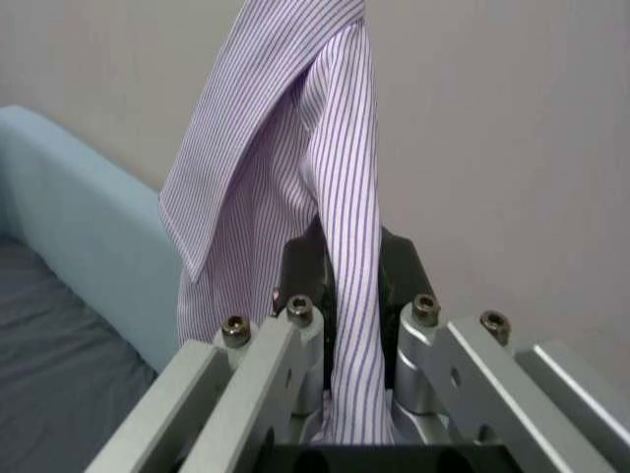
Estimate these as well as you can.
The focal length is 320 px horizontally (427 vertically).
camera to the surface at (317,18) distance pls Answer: Approximately 5.2 in
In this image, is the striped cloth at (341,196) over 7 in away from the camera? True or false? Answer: False
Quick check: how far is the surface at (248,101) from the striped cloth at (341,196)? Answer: Approximately 2.2 in
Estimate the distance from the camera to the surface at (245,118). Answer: Approximately 5.7 in
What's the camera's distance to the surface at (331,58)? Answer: Approximately 5.2 in
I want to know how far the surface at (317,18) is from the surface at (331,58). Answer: Approximately 0.5 in
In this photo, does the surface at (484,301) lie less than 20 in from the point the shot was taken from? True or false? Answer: False
